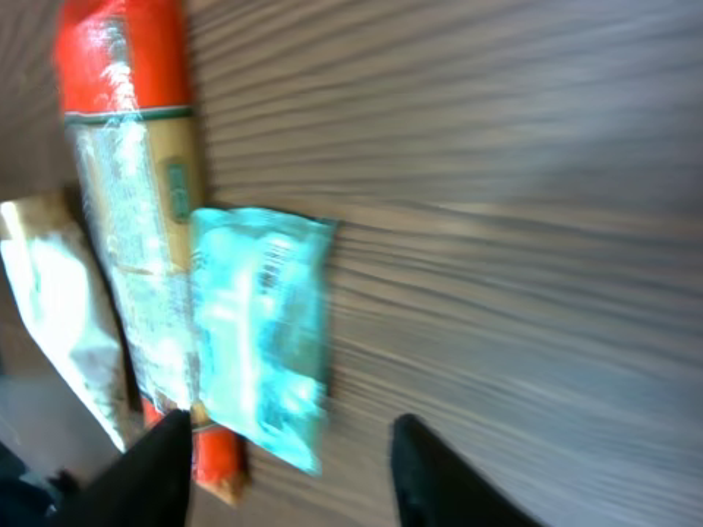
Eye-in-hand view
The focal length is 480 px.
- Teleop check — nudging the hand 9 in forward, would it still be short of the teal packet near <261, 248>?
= No
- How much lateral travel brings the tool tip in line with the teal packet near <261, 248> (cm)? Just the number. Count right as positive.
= -1.6
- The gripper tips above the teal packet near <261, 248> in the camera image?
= No
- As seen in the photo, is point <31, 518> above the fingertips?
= No
